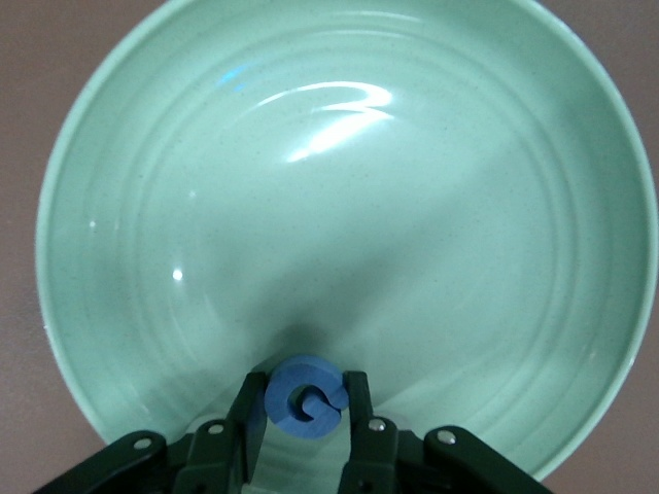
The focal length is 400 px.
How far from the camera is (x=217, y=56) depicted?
124 mm

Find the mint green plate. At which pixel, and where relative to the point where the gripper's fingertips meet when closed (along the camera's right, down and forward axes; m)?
(340,206), offset (0.014, -0.075, -0.019)

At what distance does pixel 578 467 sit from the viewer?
6.76 inches

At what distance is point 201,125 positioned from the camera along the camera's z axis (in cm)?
13.4

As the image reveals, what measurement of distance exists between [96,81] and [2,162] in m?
0.060

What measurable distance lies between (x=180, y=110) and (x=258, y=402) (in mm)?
104

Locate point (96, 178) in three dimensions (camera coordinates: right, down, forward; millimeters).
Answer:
(-75, -22, 126)

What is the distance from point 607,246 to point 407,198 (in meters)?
0.070

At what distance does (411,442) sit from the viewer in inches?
4.56

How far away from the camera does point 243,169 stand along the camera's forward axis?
140mm

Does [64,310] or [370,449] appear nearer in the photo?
[370,449]

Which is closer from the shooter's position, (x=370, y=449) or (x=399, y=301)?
(x=370, y=449)

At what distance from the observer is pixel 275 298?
0.490ft

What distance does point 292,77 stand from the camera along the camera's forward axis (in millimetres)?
133

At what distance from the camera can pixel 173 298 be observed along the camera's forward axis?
0.146 metres

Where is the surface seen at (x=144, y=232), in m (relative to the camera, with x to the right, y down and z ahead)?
(-0.066, -0.006, 0.139)

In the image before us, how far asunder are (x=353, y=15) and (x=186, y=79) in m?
0.056
